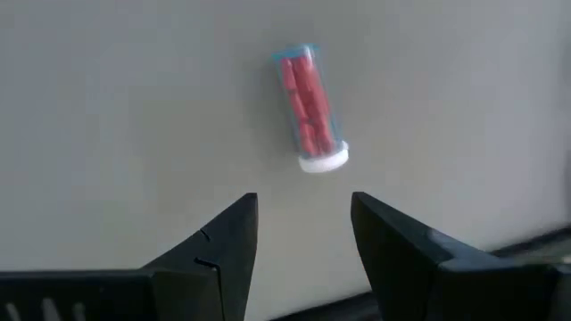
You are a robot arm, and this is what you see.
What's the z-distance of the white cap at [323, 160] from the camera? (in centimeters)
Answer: Somewhere near 15.1 centimetres.
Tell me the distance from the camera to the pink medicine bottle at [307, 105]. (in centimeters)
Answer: It's about 14.8 centimetres away.
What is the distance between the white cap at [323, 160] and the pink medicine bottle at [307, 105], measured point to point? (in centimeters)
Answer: Around 2.9 centimetres, point to point.
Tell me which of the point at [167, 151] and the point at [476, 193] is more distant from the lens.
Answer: The more distant is the point at [476, 193].
